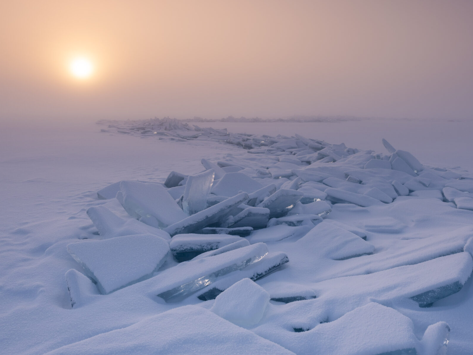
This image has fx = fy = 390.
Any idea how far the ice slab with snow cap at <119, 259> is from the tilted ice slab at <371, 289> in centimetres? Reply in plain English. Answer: 213 centimetres
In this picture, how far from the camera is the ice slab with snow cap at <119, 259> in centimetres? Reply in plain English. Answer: Looks like 338 centimetres.
